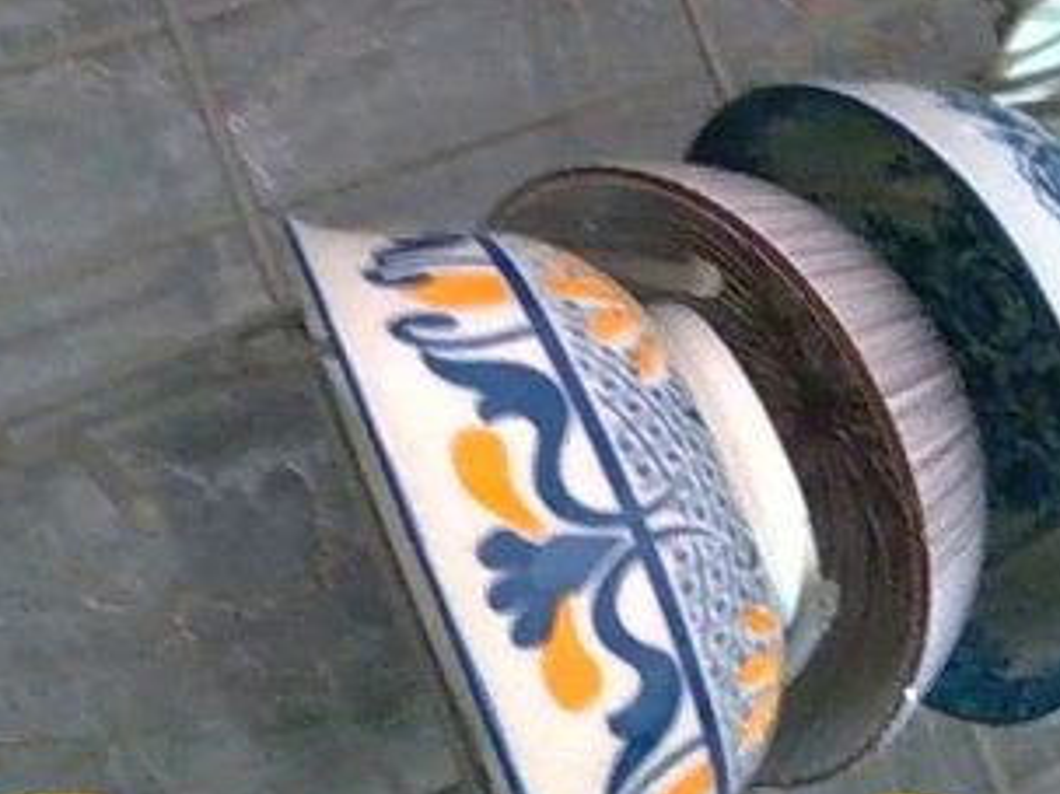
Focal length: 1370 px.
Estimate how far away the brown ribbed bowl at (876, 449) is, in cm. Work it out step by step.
Physical span: about 9.0 cm
Edges: (656, 163), (915, 698)
Span in the image = sqrt((915 - 656)^2 + (698 - 163)^2) = 594 px
Distance from the camera = focal length * physical span / span in the image = 1370 * 9.0 / 594 = 20.8 cm
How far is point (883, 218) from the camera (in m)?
0.22
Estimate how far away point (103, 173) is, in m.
0.28
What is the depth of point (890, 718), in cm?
20.9
